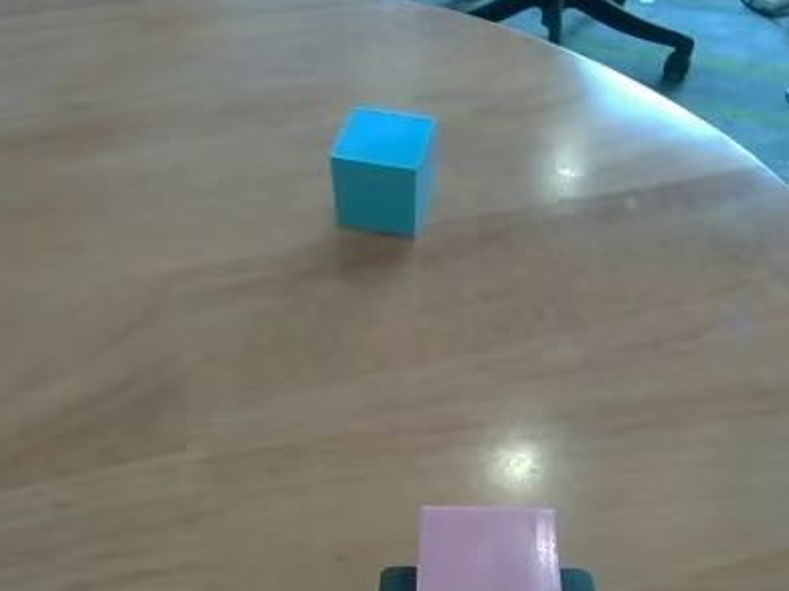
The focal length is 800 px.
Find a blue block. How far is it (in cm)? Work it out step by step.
Pixel: (385, 169)
Edges: (373, 230), (389, 112)
Size in pixels = sqrt((389 - 373)^2 + (230 - 112)^2) = 119 px
True size: about 4.1 cm
Depth = focal length * true size / size in pixels = 800 * 4.1 / 119 = 27.6 cm
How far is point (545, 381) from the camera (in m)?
0.246
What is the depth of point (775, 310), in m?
0.267
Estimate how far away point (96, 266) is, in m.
0.273
